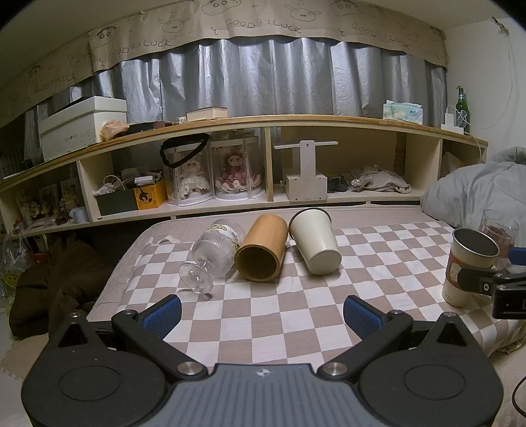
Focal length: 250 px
Operator: Suppose the bamboo cup seen at [263, 260] is centered in the frame; which way should the camera turn to center the tan cylinder cup seen at [468, 240] instead, left or right?
Robot: Right.
Operator: If this photo were flipped vertically, which side of the tan cylinder cup seen at [468, 240] would the bamboo cup seen at [263, 260] appear on, left or right?
Robot: Left.
